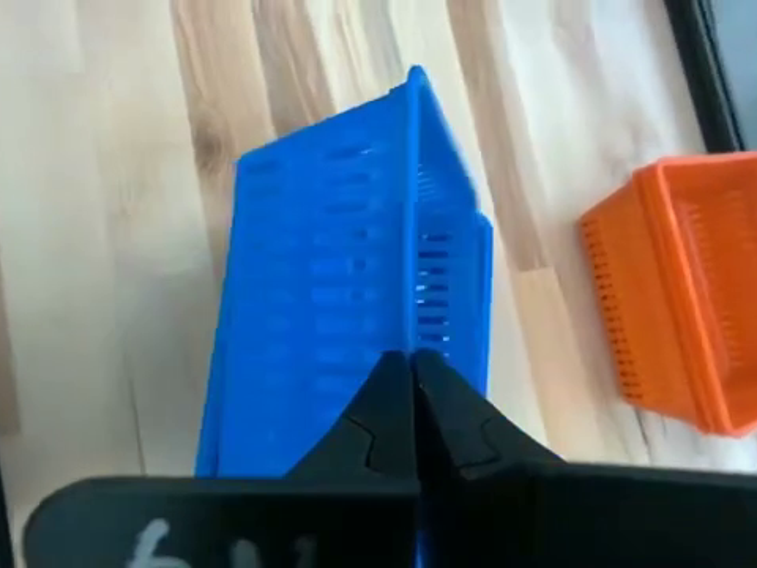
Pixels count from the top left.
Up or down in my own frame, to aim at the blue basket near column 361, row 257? up
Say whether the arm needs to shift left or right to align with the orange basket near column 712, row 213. right
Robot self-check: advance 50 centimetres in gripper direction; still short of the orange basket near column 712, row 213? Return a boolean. false
